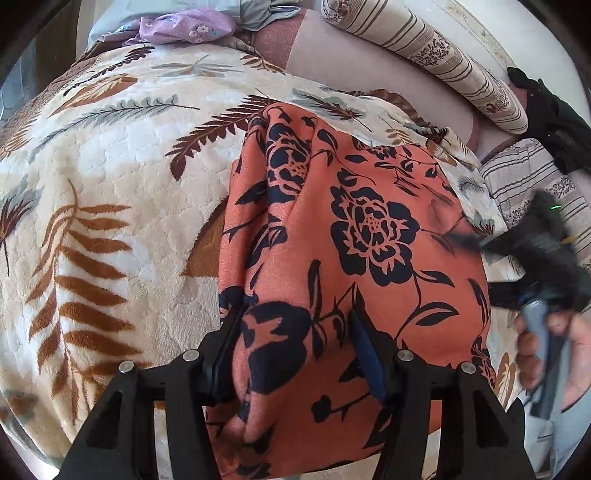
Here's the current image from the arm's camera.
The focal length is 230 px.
1. how much behind the point at (455, 356) is the point at (368, 94)
(Unit: mm)
About 343 millimeters
2. The orange garment near (361, 236) closer than the point at (334, 314)? Reply YES or NO.
NO
3. Camera-to-point at (313, 241) range? (Unit: mm)
About 101 millimeters
4. The point at (403, 174) or the point at (321, 214): which one is farther away from the camera?
The point at (403, 174)
5. What's the spatial distance between the point at (313, 241) and the orange garment near (361, 236)? (Unit: mm)
About 39 millimeters
6. Looking at this photo, what's the depth of the point at (331, 261)? (Unit: mm)
About 105 millimeters
7. Distance, the point at (334, 314) to the point at (331, 261)? (Unit: mm)
About 25 millimeters
